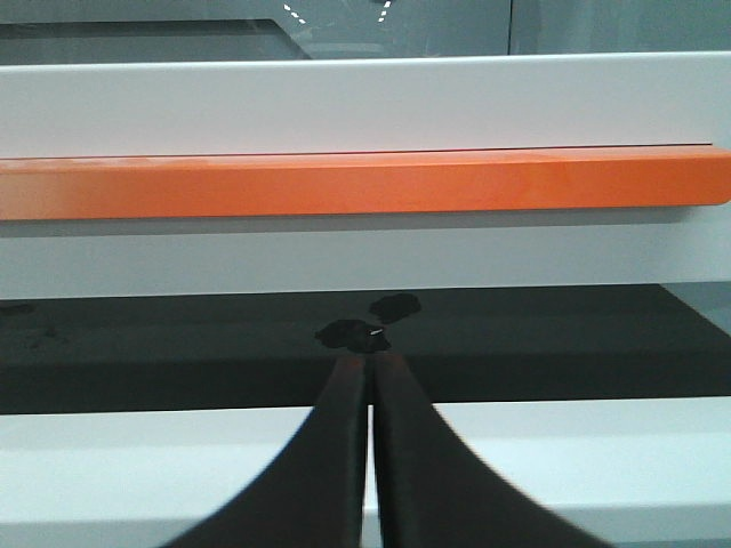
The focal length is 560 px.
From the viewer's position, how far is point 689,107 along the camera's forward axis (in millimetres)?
237

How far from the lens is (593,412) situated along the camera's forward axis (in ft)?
0.900

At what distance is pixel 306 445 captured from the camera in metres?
0.080

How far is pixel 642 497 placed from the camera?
0.225 metres

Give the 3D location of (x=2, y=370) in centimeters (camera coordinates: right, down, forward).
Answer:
(-22.8, 7.3, 35.7)

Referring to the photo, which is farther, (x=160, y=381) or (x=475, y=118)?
(x=160, y=381)

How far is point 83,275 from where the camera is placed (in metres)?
0.246

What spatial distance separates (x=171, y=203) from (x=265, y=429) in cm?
11.4

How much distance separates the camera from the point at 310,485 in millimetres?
69

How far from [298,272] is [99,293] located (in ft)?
0.291

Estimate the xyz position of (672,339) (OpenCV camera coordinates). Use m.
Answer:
(0.212, 0.059, 0.394)

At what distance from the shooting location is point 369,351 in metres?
0.380

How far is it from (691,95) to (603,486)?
0.165 metres

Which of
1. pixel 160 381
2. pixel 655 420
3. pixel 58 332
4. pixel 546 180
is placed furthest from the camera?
pixel 58 332

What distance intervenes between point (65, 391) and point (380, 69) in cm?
26.4

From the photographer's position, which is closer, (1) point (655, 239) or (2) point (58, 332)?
(1) point (655, 239)

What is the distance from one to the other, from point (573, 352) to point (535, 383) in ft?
0.161

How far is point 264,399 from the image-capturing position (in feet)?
1.075

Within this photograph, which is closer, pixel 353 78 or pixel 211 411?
pixel 353 78

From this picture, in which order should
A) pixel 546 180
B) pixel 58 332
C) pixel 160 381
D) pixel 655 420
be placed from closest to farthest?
pixel 546 180 → pixel 655 420 → pixel 160 381 → pixel 58 332

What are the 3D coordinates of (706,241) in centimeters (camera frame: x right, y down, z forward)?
(14.6, -0.6, 24.5)

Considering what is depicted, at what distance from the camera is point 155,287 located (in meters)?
0.249

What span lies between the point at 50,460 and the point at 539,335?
0.995 ft
